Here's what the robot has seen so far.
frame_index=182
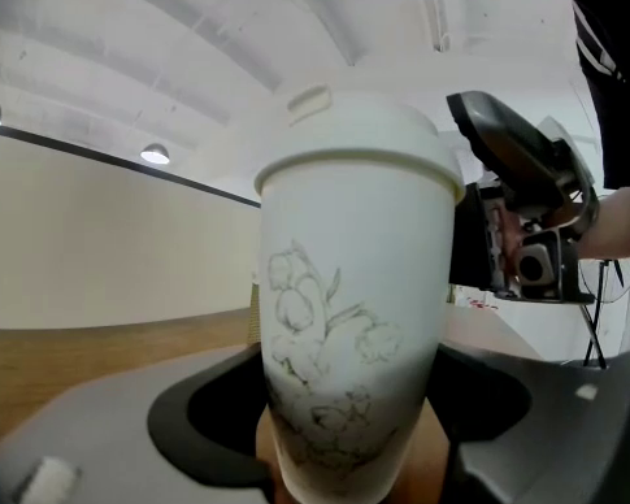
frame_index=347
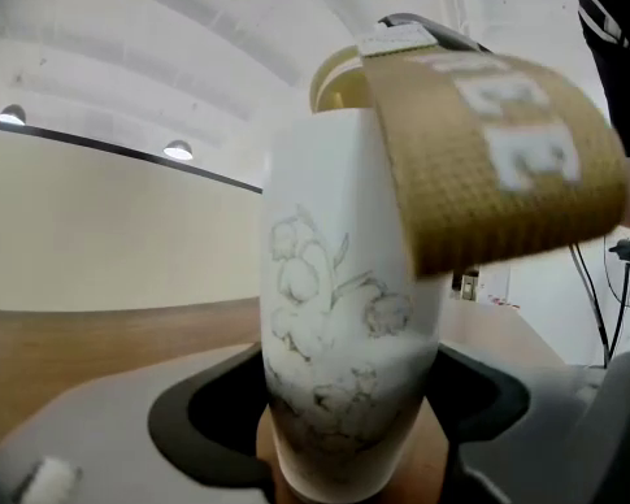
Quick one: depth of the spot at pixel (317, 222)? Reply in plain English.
The spot at pixel (317, 222) sits about 0.2 ft away.
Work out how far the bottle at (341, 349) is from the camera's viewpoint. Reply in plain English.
Estimated at 0.2 ft.
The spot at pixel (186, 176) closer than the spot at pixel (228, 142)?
Yep
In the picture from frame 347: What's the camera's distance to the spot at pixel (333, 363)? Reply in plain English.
0.2 ft or so.
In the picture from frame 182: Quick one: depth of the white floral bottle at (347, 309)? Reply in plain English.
It's about 0.2 ft away.
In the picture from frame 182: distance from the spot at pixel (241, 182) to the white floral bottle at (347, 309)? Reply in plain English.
Looks like 12.5 ft.
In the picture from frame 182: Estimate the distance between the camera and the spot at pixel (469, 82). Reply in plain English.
Looks like 4.3 ft.
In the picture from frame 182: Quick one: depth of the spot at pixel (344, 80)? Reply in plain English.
7.2 ft, roughly.
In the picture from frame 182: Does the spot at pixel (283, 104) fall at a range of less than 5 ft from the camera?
Nope
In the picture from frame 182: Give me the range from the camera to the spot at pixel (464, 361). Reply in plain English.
Roughly 0.2 ft.
